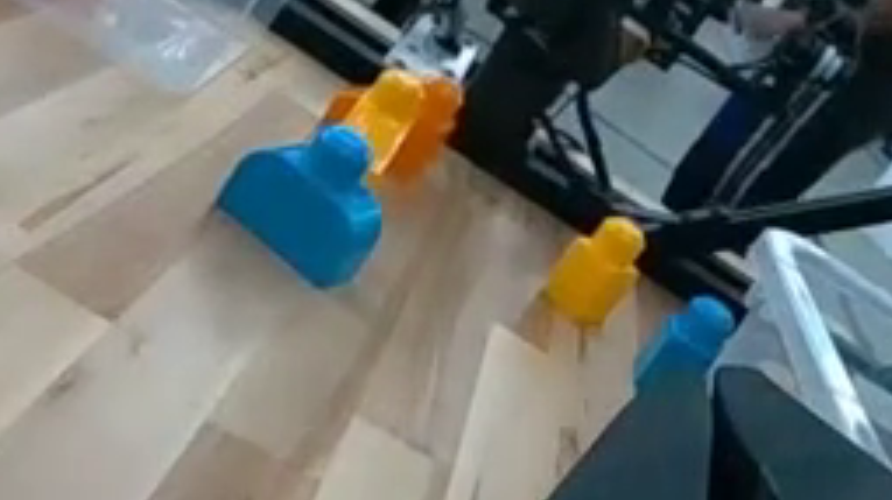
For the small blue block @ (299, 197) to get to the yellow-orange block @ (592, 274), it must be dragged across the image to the right.
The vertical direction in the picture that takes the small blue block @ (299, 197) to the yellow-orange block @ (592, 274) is down.
